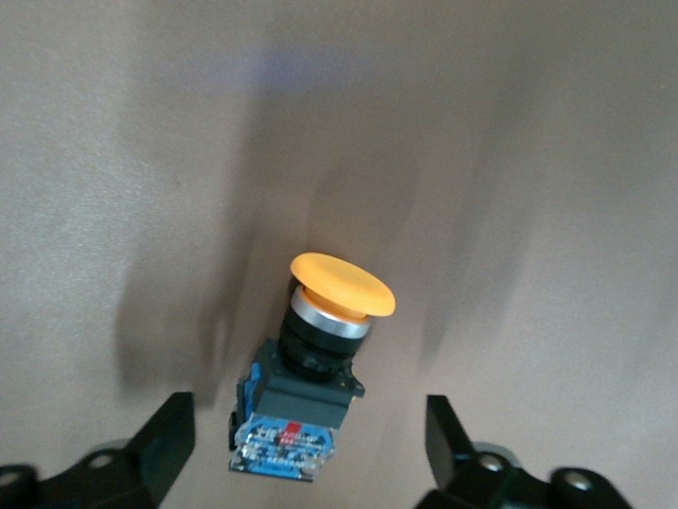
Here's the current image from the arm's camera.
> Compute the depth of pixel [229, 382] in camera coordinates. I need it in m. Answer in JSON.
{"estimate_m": 0.161}
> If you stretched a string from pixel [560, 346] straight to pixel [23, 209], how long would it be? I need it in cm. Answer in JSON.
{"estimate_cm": 22.7}
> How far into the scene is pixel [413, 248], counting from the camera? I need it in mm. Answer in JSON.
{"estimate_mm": 166}
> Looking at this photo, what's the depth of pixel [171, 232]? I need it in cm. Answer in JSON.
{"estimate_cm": 14.2}
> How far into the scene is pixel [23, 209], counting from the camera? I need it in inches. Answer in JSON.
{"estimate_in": 5.1}
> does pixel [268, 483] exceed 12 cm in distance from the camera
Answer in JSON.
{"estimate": true}
